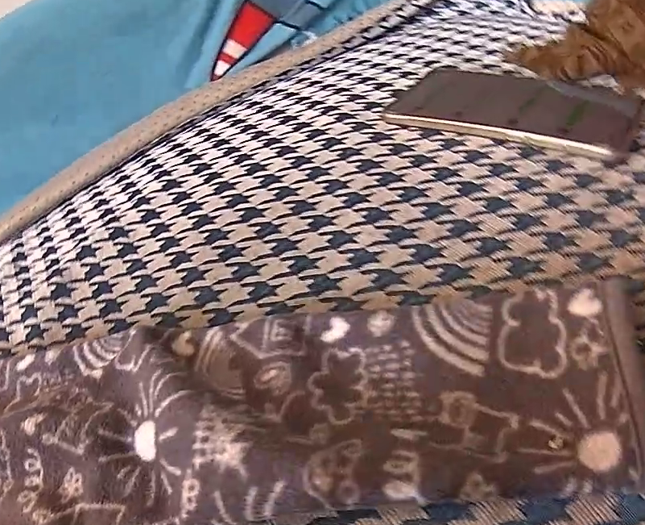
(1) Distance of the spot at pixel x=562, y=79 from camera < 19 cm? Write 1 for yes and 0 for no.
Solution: 0
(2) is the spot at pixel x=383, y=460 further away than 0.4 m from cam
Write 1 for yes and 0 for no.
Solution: 0
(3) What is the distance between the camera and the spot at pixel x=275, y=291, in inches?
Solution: 12
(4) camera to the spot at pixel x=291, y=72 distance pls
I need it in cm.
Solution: 56
